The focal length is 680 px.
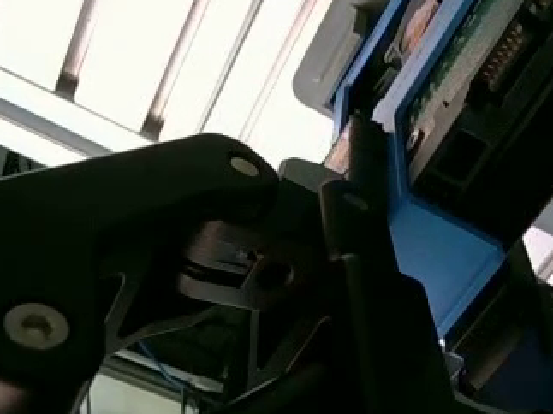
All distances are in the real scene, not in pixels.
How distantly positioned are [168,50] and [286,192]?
0.652 ft

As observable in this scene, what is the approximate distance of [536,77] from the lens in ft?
0.354

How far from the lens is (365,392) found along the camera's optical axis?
0.073 m

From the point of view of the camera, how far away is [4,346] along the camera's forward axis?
0.227 feet

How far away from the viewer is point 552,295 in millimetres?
120

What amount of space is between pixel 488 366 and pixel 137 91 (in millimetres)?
229

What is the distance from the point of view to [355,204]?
0.113 metres

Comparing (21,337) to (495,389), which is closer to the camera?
(21,337)

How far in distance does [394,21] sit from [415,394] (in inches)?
6.81

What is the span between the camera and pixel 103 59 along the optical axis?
0.305 m

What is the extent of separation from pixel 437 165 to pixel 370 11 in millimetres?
168

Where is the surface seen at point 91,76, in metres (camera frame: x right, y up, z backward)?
(-0.079, 0.056, -0.310)

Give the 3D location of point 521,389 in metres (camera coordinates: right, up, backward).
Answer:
(0.040, -0.030, -0.104)

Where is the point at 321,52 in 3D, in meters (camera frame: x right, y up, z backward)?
(0.019, 0.063, -0.281)

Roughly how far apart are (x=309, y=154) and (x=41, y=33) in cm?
12.3

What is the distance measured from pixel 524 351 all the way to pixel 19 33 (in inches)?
10.40

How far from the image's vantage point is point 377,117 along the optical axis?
17.5 cm

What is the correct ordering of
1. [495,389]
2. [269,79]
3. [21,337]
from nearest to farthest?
[21,337] < [495,389] < [269,79]

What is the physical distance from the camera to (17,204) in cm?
8.7

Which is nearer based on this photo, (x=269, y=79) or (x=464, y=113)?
(x=464, y=113)

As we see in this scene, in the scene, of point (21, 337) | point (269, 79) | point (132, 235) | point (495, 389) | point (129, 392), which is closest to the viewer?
point (21, 337)

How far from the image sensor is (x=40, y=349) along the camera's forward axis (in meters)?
0.070

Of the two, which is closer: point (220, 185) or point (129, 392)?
point (220, 185)
